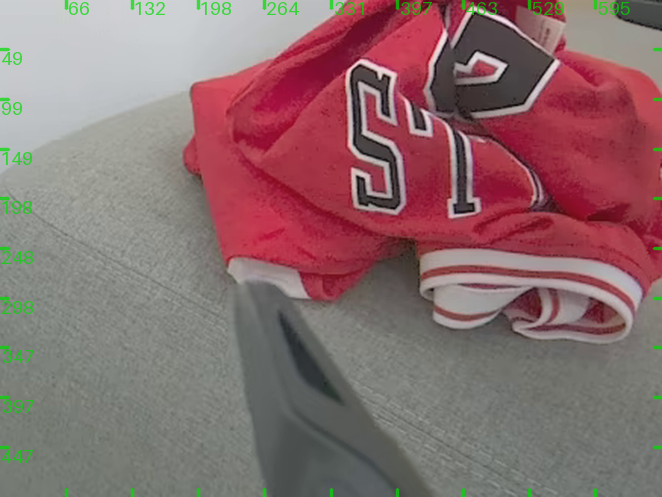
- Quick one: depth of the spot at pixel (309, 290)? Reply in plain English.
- Seen from the camera, the spot at pixel (309, 290) lies at a depth of 36.0 cm.
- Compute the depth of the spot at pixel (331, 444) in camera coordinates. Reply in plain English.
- Seen from the camera, the spot at pixel (331, 444) lies at a depth of 9.4 cm.
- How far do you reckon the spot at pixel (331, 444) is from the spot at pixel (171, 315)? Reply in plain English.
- The actual distance between the spot at pixel (331, 444) and the spot at pixel (171, 315) is close to 27.9 cm.
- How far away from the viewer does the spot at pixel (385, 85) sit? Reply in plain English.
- Judging by eye, the spot at pixel (385, 85) is 33.2 cm from the camera.
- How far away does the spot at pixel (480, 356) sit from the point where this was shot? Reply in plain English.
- The range from the camera to the spot at pixel (480, 356) is 35.9 cm.
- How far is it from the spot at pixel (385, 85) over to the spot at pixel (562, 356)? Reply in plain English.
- In the real scene, the spot at pixel (385, 85) and the spot at pixel (562, 356) are separated by 14.4 cm, point to point.
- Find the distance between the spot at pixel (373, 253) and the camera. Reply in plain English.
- The depth of the spot at pixel (373, 253) is 36.0 cm.
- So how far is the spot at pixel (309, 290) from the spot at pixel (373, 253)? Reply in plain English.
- The Euclidean distance from the spot at pixel (309, 290) to the spot at pixel (373, 253) measures 3.3 cm.
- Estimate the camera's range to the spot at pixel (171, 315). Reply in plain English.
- The estimated depth of the spot at pixel (171, 315) from the camera is 36.2 cm.
